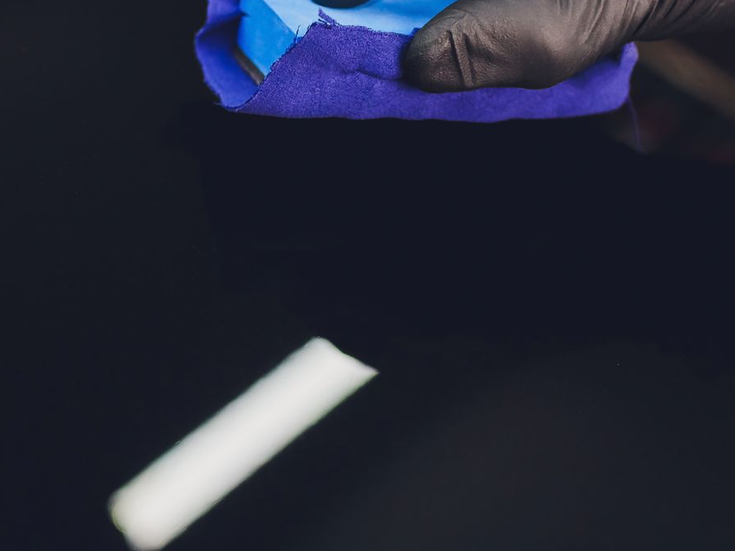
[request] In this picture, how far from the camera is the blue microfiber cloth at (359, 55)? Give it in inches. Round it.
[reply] 11
